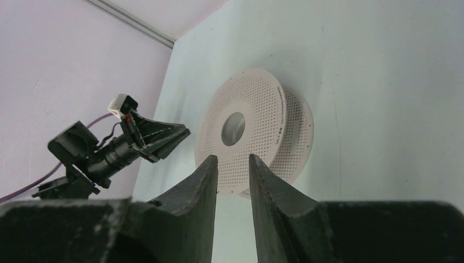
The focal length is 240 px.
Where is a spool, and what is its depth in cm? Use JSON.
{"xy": [256, 123], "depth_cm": 32.7}
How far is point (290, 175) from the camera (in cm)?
32.9
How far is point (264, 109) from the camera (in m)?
0.325
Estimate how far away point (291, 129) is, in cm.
35.1
